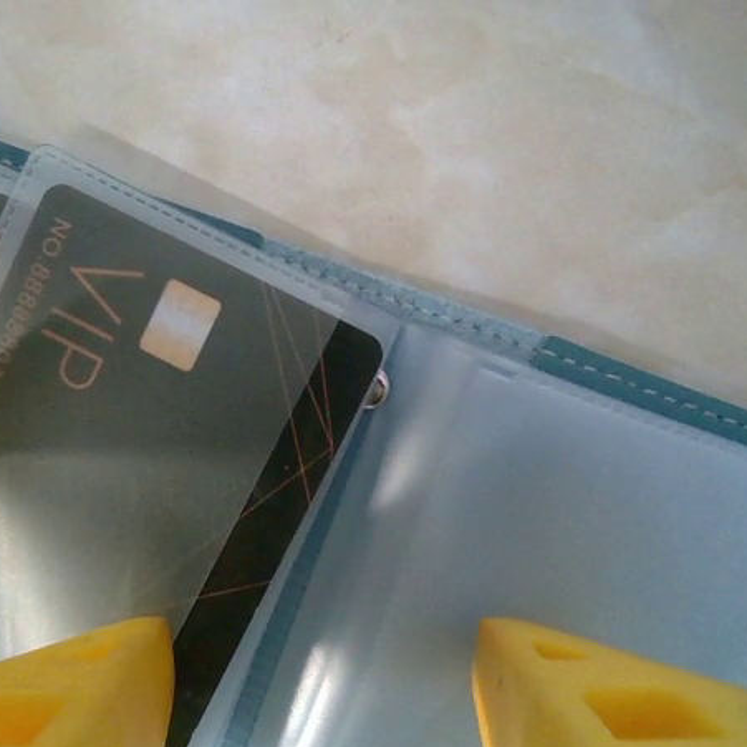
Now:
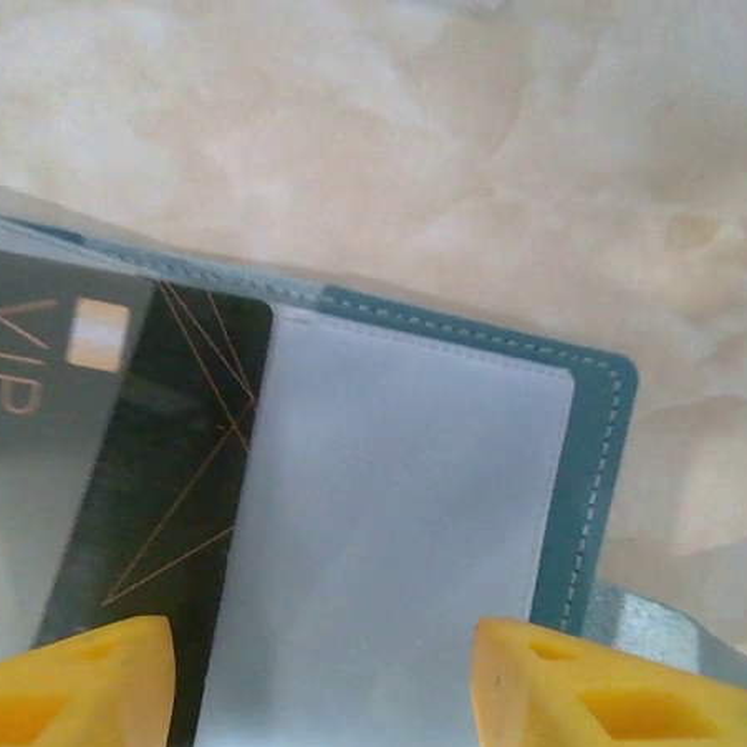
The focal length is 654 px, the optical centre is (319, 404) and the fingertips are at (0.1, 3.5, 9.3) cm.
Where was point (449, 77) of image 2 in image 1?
[713, 35]
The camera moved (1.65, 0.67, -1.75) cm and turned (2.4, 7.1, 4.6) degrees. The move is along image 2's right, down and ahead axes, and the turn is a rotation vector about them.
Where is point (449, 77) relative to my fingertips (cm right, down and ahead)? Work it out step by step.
Match in image 1: (713, 35)
Lens distortion: small
Corrected for the turn = (713, 35) rotated by (-2.4, -7.1, -4.6) degrees = (576, 66)
Disparity in x = 576 - 449 = 127 px
Pixels from centre = 576 - 319 = 257 px
Depth = (focal length * move right - pixels from centre * move ahead) / disparity = (654 * 1.65 - 257 * (-1.75)) / 127 = (1079.1 - (-449.75)) / 127 = 1528.85 / 127 = 12.0 cm
Right of the camera = (x - centre x) * depth / focal length = (449 - 319) * 12.0 / 654 = 2.4 cm
Down from the camera = (y - centre y) * depth / focal length = (77 - 404) * 12.0 / 654 = -6.0 cm
From the fingertips = (right, down, depth) - fingertips = (2.4, -6.0, 12.0) - (0.1, 3.5, 9.3) = (2.3, -9.5, 2.7) cm
Between the fingers? no
